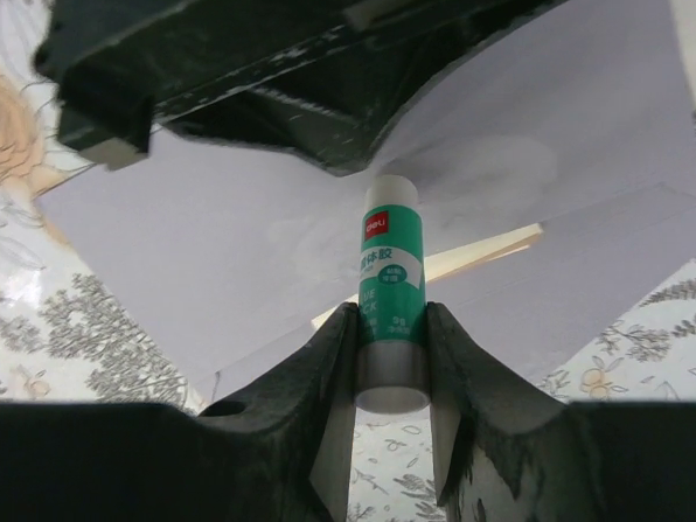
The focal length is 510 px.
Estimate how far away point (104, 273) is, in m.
0.194
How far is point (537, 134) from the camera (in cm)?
17.2
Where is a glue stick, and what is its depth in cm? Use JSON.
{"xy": [392, 363], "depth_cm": 12.4}
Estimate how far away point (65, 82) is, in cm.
6.7
